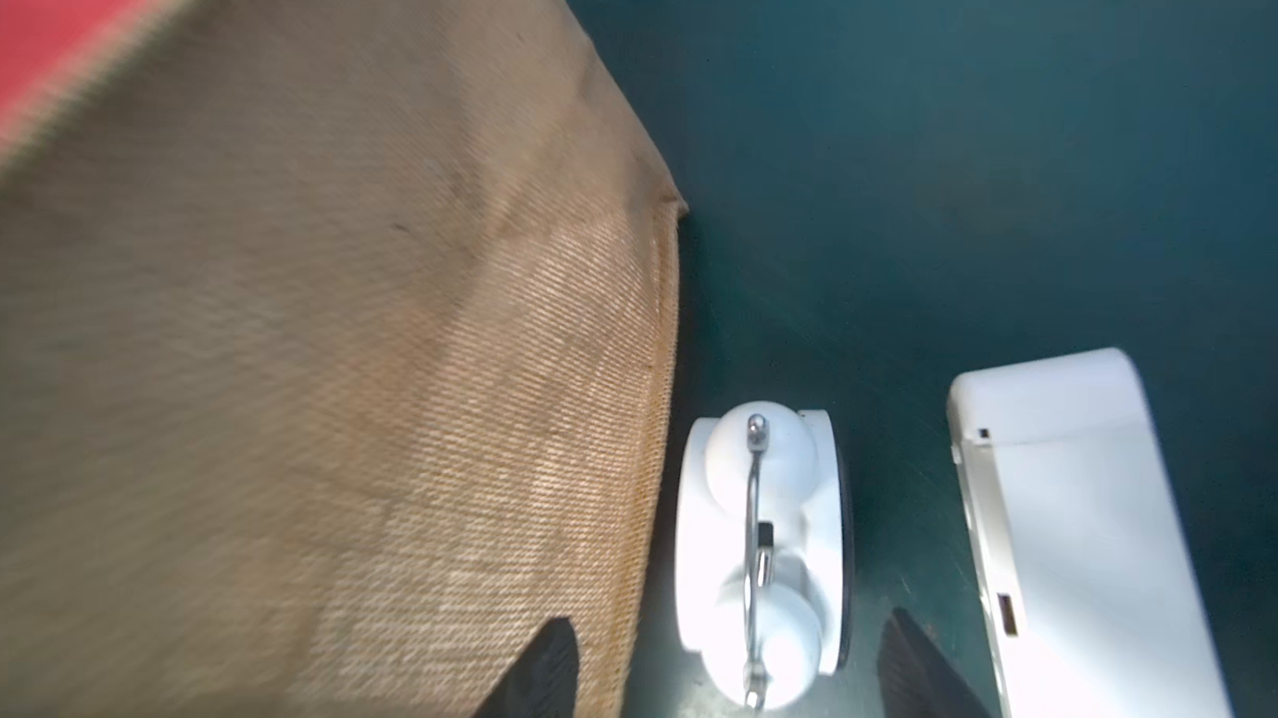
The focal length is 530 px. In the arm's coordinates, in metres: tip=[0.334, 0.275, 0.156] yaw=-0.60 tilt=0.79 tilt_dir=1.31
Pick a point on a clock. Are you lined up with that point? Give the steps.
Clock: at (761, 552)
Spot straight below the gripper: (763, 628)
Error right in the picture: about -0.001 m
Error up in the picture: about 0.017 m
Picture right, in the arm's axes = (cos(yaw), sin(yaw)) = (cos(-0.60), sin(-0.60)) = (0.825, -0.565)
Picture up, in the arm's axes = (-sin(yaw), cos(yaw)) = (0.565, 0.825)
Move = error right * picture right + error up * picture up = -0.001 * (0.825, -0.565) + 0.017 * (0.565, 0.825) = (0.009, 0.015) m
Target = tip + move = (0.334, 0.275) + (0.009, 0.015) = (0.343, 0.290) m
Length of the move = sqrt(0.009^2 + 0.015^2) = 0.017 m
Lined up (within 0.02 m)? 0.017 < 0.02, so yes
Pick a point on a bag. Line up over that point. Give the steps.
Bag: at (284, 315)
Spot straight below the gripper: (763, 628)
Error right in the picture: about -0.075 m
Error up in the picture: about 0.059 m
Picture right, in the arm's axes = (cos(yaw), sin(yaw)) = (cos(-0.60), sin(-0.60)) = (0.825, -0.565)
Picture up, in the arm's axes = (-sin(yaw), cos(yaw)) = (0.565, 0.825)
Move = error right * picture right + error up * picture up = -0.075 * (0.825, -0.565) + 0.059 * (0.565, 0.825) = (-0.029, 0.091) m
Target = tip + move = (0.334, 0.275) + (-0.029, 0.091) = (0.305, 0.366) m
Length of the move = sqrt((-0.029)^2 + 0.091^2) = 0.096 m
Lined up before the move (within 0.02 m)? 0.096 >= 0.02, so no
